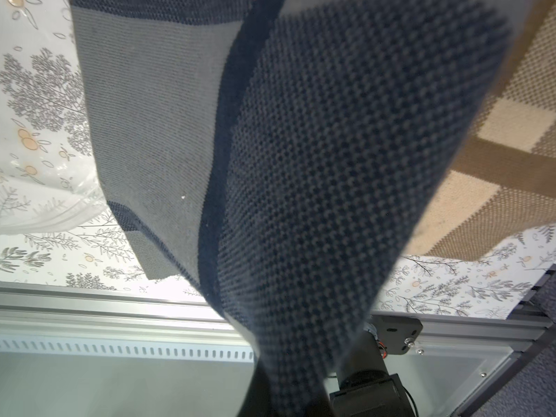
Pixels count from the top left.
The depth at point (237, 401) is 39.9 centimetres.
The range from the camera to point (463, 278) is 29.1 centimetres.
Comparing how far point (391, 357) and point (358, 365) are from the camera, the farther is point (391, 357).
In camera coordinates, point (23, 115) has a depth of 19.0 centimetres.
In the real scene, point (484, 391) and point (23, 115) are separated by 74.0 centimetres, point to point.
The distance separating point (428, 243) and point (391, 357) is roughly 26.4 centimetres.
